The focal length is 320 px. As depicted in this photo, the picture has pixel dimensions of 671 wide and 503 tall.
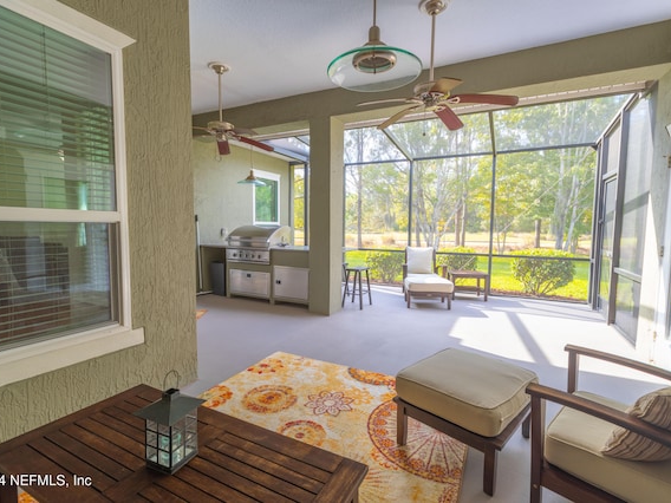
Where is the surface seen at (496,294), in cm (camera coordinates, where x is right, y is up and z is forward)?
(331, -88, 653)

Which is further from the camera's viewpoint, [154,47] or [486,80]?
[486,80]

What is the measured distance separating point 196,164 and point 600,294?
7.29 meters

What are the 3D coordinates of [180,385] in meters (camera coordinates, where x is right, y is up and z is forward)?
(-1.23, -1.06, 2.57)

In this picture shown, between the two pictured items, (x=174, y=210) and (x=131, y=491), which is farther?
(x=174, y=210)

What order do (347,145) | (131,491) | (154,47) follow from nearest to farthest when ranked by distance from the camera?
(131,491) → (154,47) → (347,145)

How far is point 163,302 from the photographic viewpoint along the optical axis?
244cm

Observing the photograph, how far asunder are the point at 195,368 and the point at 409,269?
428cm

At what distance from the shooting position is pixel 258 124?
505 centimetres

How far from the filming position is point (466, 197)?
7.23 m

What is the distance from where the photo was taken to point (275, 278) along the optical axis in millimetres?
5344

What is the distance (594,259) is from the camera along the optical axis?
5.36 m

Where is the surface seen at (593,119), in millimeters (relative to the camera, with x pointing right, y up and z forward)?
(4485, 2287, 5501)

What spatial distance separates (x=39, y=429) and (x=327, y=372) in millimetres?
1935

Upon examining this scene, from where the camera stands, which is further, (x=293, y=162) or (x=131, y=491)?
(x=293, y=162)

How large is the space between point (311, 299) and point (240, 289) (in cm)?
160

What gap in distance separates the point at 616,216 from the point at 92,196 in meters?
5.77

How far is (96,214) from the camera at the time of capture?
2.02 meters

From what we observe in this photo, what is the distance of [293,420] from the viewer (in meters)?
2.15

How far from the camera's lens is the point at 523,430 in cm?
201

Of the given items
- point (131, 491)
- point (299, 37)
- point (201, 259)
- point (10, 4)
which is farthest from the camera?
point (201, 259)

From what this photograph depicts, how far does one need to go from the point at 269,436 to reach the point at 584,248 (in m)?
6.83

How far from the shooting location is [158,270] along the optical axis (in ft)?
7.83
